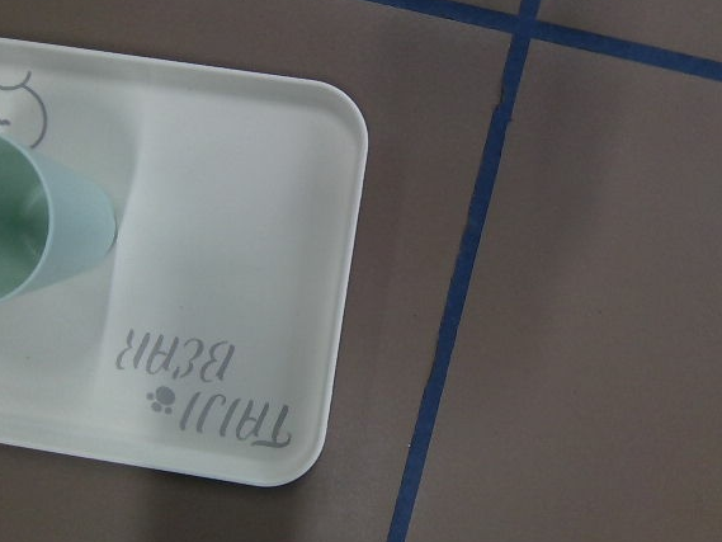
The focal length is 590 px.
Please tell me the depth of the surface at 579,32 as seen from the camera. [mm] 321 millimetres
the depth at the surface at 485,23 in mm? 322 millimetres
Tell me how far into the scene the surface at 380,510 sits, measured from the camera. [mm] 336 millimetres
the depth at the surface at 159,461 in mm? 333 millimetres
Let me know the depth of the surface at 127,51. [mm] 327 millimetres
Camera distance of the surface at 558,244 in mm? 327 millimetres
